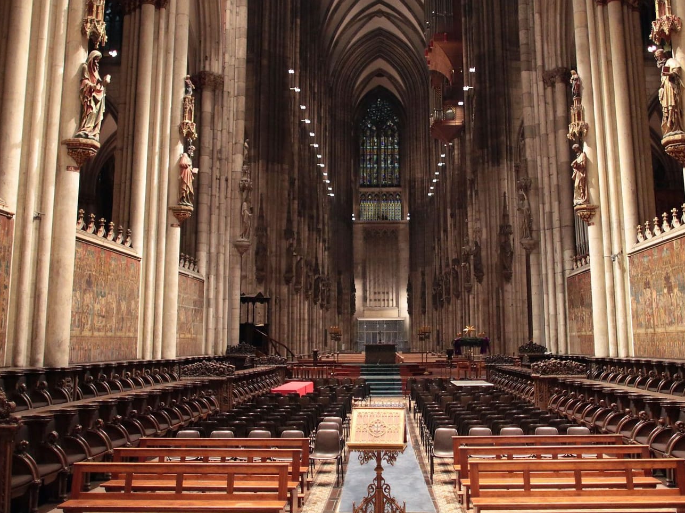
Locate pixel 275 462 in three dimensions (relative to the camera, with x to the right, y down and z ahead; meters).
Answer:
(-0.60, 1.88, 6.52)

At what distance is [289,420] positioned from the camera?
10.7 meters

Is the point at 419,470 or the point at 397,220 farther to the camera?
the point at 397,220

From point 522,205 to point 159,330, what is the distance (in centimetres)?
1416

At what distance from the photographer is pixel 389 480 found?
8.87 m

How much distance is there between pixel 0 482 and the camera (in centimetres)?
574

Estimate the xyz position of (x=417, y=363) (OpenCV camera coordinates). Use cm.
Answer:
(330, 473, 3105)

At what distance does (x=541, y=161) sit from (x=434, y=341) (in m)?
32.7

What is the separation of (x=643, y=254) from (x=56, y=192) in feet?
39.1

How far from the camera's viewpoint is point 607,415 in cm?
1013

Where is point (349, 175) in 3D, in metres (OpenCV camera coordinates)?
(0.76, -7.97, 68.71)

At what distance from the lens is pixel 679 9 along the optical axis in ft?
38.5

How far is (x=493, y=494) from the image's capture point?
612cm

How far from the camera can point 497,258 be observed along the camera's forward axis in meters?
31.9

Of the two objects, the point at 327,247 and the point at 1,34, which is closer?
the point at 1,34

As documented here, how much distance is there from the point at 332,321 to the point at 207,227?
34.3 meters

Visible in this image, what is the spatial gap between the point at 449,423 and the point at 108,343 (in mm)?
8112

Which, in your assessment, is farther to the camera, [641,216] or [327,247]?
[327,247]

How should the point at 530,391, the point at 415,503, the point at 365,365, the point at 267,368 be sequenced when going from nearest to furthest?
the point at 415,503, the point at 530,391, the point at 267,368, the point at 365,365

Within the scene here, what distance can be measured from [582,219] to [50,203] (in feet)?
44.2

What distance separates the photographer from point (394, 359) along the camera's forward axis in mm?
30118

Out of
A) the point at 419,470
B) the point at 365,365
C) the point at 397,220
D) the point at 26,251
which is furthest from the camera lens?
the point at 397,220

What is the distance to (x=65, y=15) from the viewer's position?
11.9 m
